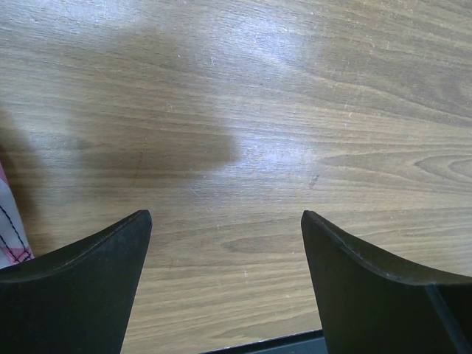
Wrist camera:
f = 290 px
Do you need to move left to be aligned with the pink camouflage cloth @ x=15, y=251?
Answer:
Yes
